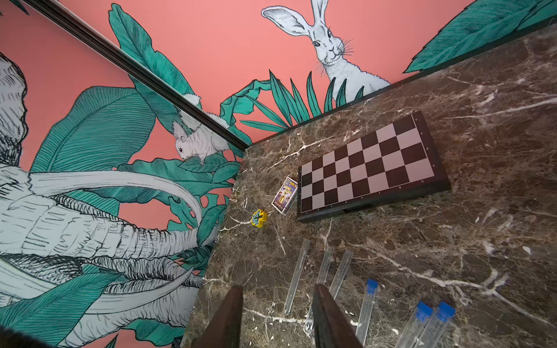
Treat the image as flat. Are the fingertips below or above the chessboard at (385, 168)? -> The fingertips appear below the chessboard at (385, 168) in the image.
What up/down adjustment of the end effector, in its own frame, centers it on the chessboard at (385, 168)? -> You'd move 6 centimeters down.
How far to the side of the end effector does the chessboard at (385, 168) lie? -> Maybe 20 centimeters right.
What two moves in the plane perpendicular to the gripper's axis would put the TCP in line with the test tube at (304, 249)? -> Move the gripper 6 centimeters right and 24 centimeters down.
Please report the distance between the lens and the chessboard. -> The camera is 36 centimeters from the chessboard.
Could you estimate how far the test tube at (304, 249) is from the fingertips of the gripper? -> 36 centimeters away.
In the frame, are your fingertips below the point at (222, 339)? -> No.
